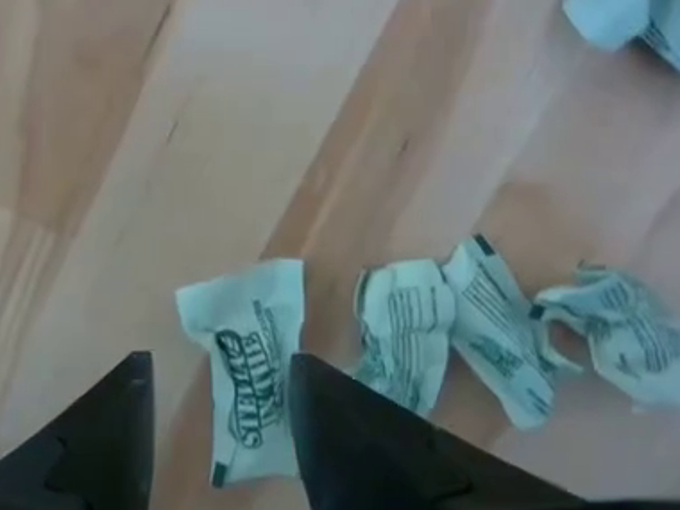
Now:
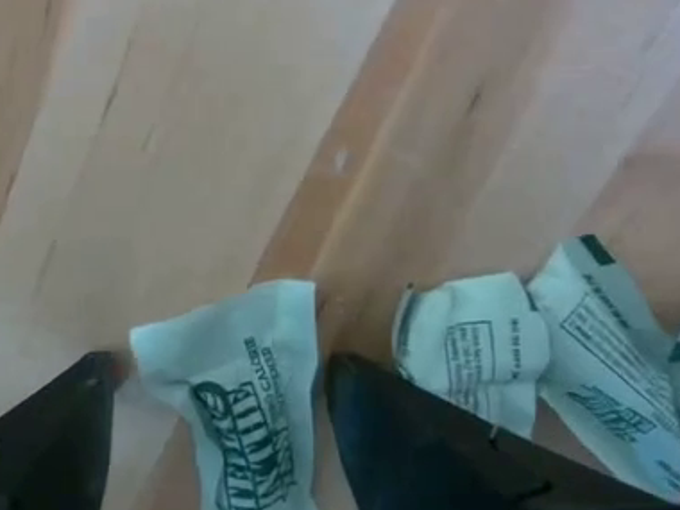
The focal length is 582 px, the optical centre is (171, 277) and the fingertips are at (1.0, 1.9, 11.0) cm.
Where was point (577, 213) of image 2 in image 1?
[473, 218]
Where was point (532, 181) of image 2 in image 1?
[443, 197]
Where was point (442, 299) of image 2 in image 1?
[386, 275]
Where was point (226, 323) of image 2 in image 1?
[241, 289]
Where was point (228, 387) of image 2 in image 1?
[241, 334]
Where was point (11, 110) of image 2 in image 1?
[105, 134]
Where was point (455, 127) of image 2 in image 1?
[394, 161]
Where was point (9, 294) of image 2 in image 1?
[88, 261]
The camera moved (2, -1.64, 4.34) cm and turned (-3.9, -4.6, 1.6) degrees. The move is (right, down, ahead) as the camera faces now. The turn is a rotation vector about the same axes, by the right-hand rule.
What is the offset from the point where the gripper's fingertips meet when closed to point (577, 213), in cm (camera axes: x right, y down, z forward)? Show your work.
Same point in image 1: (473, 218)
Lens distortion: small
With the camera's turn undone = (473, 218) rotated by (3.9, 4.6, -1.6) degrees = (536, 164)
Disparity in y = 164 - 213 = -49 px
Pixels from centre = 164 - 277 = -113 px
Depth = (focal length · move down - pixels from centre · move ahead) / disparity = (582 · (-1.64) - (-113) · 4.34) / (-49) = (-954.48 - (-490.42)) / (-49) = -464.06 / (-49) = 9.5 cm
Right of the camera = (x - centre x) · depth / focal length = (577 - 171) · 9.5 / 582 = 6.6 cm
Down from the camera = (y - centre y) · depth / focal length = (213 - 277) · 9.5 / 582 = -1.0 cm
From the fingertips = (right, down, depth) - fingertips = (6.6, -1.0, 9.5) - (1.0, 1.9, 11.0) = (5.6, -2.9, -1.5) cm
Between the fingers? no
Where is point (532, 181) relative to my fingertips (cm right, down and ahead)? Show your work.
Same point in image 1: (443, 197)
Lens distortion: small
With the camera's turn undone = (443, 197) rotated by (3.9, 4.6, -1.6) degrees = (503, 143)
Disparity in y = 143 - 181 = -38 px
Pixels from centre = 143 - 277 = -134 px
Depth = (focal length · move down - pixels from centre · move ahead) / disparity = (582 · (-1.64) - (-134) · 4.34) / (-38) = (-954.48 - (-581.56)) / (-38) = -372.92 / (-38) = 9.8 cm
Right of the camera = (x - centre x) · depth / focal length = (532 - 171) · 9.8 / 582 = 6.1 cm
Down from the camera = (y - centre y) · depth / focal length = (181 - 277) · 9.8 / 582 = -1.6 cm
From the fingertips = (right, down, depth) - fingertips = (6.1, -1.6, 9.8) - (1.0, 1.9, 11.0) = (5.1, -3.5, -1.2) cm
Between the fingers? no
